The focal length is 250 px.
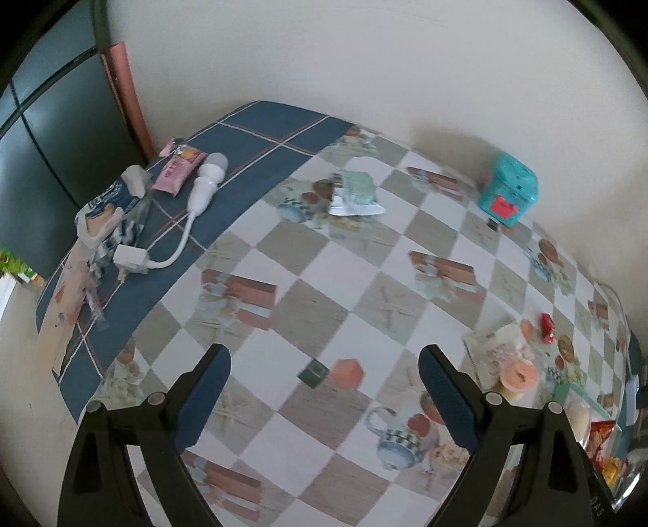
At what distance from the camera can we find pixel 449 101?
28.8 cm

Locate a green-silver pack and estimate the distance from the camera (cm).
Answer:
(354, 193), 29.0 cm

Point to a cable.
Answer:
(204,185)

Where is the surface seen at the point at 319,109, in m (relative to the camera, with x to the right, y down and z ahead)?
(-0.008, -0.360, 0.441)

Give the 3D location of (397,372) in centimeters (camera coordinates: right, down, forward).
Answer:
(7.2, 9.1, 22.1)

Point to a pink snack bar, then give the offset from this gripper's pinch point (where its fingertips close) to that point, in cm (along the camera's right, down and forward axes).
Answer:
(177, 172), offset (-22.4, -19.8, 18.1)

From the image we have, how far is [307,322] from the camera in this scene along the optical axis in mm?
242

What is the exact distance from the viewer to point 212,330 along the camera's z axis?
23.4 cm

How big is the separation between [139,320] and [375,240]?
0.982 ft

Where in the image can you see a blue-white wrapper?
[107,213]

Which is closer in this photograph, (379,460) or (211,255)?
(379,460)

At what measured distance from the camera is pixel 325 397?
210 mm

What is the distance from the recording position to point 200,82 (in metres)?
0.527

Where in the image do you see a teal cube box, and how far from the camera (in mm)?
(508, 192), 269 mm

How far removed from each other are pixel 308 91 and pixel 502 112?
0.382 metres

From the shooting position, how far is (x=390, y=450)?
0.608 feet

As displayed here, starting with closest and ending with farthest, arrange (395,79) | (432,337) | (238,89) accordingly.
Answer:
(432,337)
(395,79)
(238,89)

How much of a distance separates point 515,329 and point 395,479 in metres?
0.208

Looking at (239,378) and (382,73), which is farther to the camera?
(382,73)

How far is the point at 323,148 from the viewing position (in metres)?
0.376

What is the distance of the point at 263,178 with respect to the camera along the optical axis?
337mm

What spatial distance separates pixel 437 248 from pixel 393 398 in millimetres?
189
